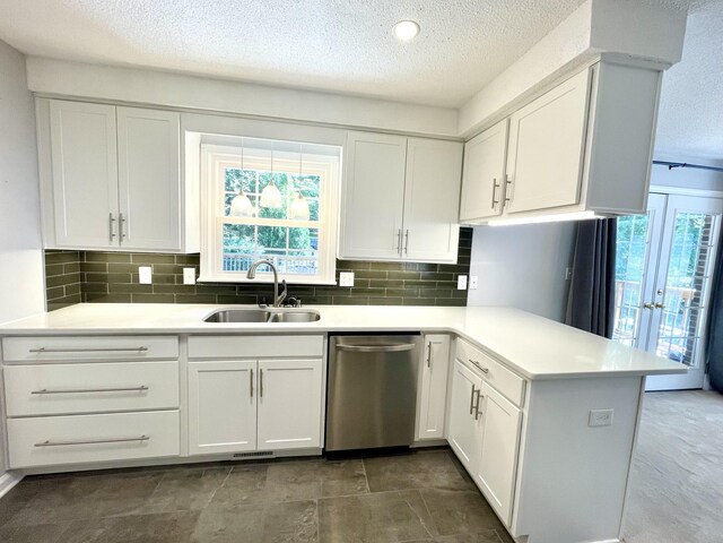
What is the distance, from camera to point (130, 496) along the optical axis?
1.76 meters

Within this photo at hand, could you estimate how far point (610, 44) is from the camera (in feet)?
4.35

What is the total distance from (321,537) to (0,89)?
281 centimetres

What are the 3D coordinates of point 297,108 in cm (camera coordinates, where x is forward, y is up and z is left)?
(218, 109, 43)

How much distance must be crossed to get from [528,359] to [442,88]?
1.70 meters

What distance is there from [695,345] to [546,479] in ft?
11.2

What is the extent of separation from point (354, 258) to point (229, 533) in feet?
5.51

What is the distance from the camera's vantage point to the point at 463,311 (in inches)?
103

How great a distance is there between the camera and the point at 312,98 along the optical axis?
2188mm

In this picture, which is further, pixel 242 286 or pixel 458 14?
pixel 242 286

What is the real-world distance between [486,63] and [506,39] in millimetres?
225

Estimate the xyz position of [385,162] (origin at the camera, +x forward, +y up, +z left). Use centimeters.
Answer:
(235, 78, -17)

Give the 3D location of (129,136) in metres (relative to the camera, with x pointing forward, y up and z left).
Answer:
(2.04, 0.84, 1.45)

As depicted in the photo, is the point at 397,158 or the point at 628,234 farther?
the point at 628,234

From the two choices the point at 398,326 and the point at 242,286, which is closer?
the point at 398,326

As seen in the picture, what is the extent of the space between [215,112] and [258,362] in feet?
5.30

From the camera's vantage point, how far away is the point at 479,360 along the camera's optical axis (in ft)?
6.03

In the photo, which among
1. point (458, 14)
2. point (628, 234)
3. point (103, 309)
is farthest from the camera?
point (628, 234)

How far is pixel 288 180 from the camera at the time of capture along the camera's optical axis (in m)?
2.62

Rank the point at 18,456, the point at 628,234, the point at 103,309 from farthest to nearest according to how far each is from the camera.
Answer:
the point at 628,234, the point at 103,309, the point at 18,456

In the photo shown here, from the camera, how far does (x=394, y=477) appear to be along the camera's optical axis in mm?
2002

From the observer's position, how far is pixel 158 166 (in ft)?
6.88

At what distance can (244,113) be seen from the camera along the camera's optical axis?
2.13 meters
